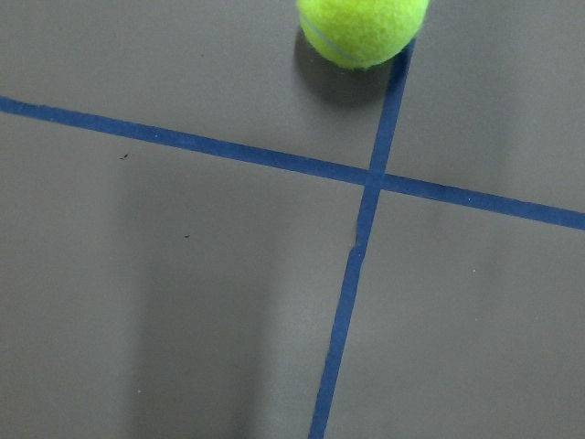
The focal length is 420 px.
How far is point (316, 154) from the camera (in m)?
0.265
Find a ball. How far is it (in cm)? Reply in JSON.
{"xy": [356, 34], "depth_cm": 20.8}
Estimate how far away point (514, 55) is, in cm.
25.0
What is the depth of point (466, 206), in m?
0.261
